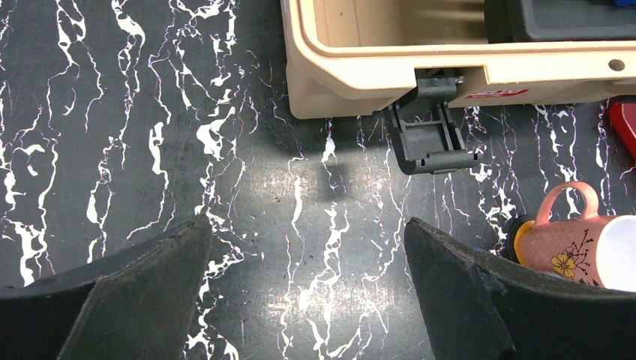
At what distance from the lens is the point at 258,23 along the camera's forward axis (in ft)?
1.165

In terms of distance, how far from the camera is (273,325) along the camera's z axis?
0.329 meters

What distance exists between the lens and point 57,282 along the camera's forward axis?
2.91 inches

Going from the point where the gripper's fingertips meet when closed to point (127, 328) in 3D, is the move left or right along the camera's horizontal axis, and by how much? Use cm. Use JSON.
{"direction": "left", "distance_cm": 4.5}

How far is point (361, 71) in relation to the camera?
0.604 feet

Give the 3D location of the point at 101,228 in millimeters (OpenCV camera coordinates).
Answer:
(-201, 43, 307)

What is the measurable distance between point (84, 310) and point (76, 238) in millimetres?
294

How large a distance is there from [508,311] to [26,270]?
0.379 m

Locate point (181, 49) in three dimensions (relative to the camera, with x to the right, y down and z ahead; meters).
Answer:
(-0.136, -0.140, 0.337)

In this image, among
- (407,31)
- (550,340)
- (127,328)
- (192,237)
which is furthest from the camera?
(407,31)

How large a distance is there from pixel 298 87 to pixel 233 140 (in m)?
0.099

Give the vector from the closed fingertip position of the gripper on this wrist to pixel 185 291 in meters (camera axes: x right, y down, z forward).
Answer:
(-0.045, 0.023, -0.029)

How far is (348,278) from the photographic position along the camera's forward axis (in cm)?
34.8

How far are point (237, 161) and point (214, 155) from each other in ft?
0.077

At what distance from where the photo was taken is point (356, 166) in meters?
0.361

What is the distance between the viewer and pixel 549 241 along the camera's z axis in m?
0.338

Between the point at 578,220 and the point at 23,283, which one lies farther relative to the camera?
the point at 578,220

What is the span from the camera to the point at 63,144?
30.7 centimetres

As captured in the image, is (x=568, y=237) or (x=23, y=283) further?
(x=568, y=237)

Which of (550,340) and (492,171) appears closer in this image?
(550,340)

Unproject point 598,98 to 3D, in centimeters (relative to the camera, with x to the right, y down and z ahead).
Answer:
(34.3, -10.1, 38.3)

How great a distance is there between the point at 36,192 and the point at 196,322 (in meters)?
0.194

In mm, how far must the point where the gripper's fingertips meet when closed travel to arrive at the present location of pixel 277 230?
195

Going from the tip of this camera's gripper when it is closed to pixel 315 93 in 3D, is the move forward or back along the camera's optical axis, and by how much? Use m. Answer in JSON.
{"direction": "forward", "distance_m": 0.112}

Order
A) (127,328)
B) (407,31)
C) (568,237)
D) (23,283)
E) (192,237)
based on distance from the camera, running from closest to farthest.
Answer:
(127,328), (192,237), (23,283), (568,237), (407,31)

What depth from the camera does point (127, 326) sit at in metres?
0.082

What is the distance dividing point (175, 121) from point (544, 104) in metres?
0.453
